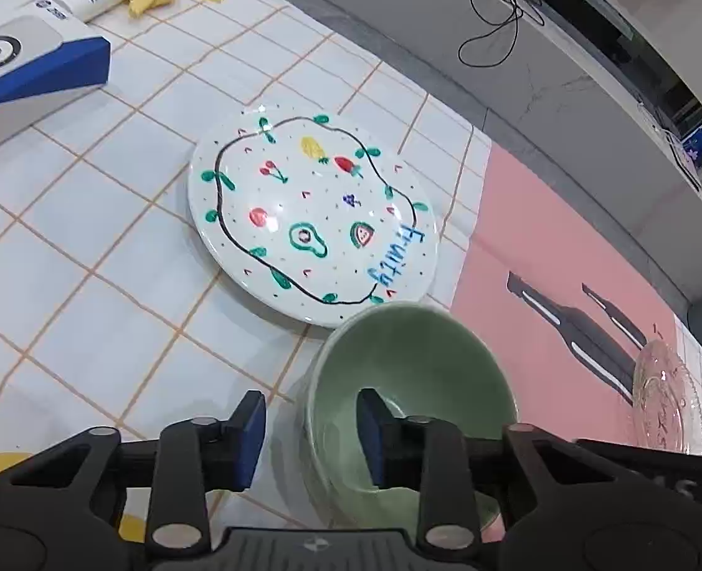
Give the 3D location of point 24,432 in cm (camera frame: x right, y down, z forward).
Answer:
(-12.3, 5.6, 13.9)

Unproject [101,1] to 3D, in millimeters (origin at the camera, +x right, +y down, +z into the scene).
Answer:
(-163, -193, 237)

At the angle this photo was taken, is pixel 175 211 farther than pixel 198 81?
No

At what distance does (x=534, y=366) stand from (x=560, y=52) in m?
1.14

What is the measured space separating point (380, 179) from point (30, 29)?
0.757ft

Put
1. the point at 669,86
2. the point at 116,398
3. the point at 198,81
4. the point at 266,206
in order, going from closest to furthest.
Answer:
the point at 116,398 → the point at 266,206 → the point at 198,81 → the point at 669,86

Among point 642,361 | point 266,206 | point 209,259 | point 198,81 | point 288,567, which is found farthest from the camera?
point 642,361

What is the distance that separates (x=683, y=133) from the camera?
1292mm

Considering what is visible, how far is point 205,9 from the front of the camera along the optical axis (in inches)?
11.93

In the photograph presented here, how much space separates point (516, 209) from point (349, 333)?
0.782 feet

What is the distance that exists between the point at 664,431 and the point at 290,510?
341 mm

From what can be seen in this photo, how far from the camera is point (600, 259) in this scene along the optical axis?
38.7 cm

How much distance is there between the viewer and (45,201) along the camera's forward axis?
183 millimetres

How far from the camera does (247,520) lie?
16.6 centimetres

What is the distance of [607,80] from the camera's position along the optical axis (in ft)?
3.79

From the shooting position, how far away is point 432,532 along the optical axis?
0.06m

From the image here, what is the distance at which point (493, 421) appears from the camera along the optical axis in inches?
7.31

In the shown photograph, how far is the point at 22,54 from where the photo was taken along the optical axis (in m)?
0.17

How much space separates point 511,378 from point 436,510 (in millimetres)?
215

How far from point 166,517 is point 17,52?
0.24 metres

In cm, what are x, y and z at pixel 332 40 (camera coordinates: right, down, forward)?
(-1.2, -20.5, 35.2)

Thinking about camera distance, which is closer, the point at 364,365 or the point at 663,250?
the point at 364,365
